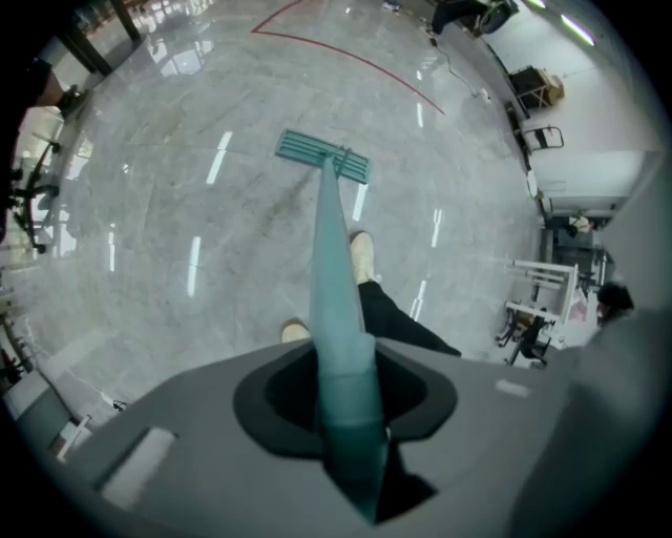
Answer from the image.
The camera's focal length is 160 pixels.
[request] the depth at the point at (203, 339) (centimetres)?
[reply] 42.4 centimetres
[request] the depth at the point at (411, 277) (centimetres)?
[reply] 66.5 centimetres
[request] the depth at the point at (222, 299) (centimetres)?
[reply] 43.8 centimetres
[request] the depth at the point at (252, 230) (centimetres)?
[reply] 44.4 centimetres
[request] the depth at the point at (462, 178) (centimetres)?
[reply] 72.9 centimetres
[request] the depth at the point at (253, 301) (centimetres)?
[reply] 47.2 centimetres
